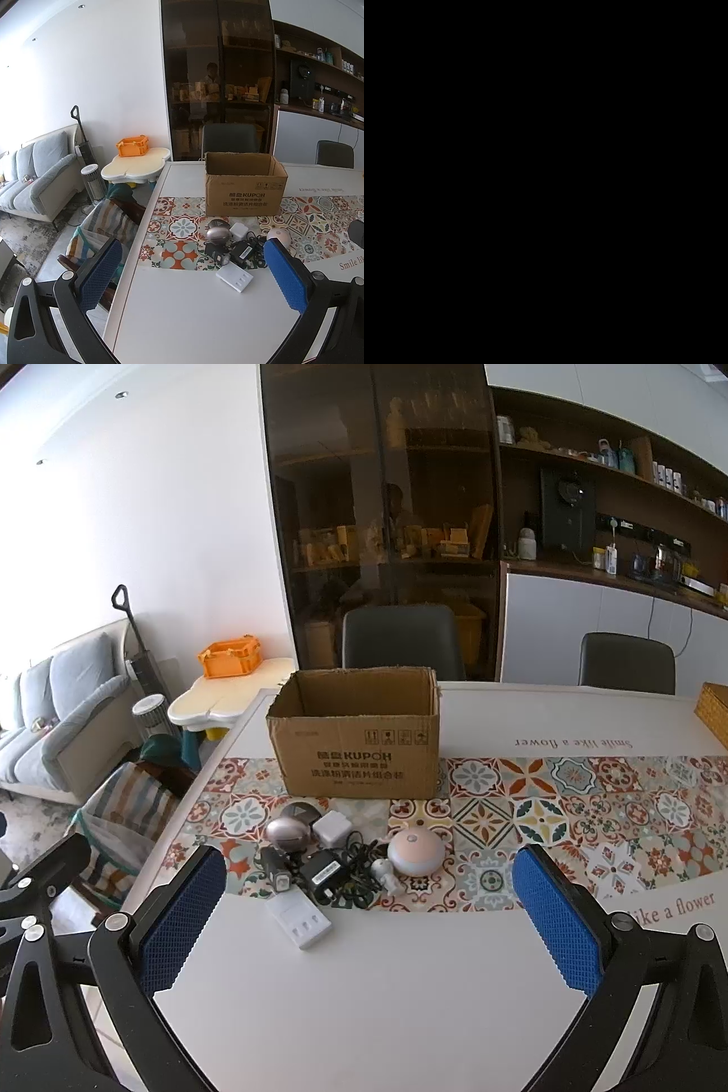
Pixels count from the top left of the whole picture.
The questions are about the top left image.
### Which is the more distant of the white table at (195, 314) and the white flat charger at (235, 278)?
The white flat charger.

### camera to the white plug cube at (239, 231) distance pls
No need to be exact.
42 cm.

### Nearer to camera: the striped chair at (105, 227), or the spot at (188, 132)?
The striped chair at (105, 227).

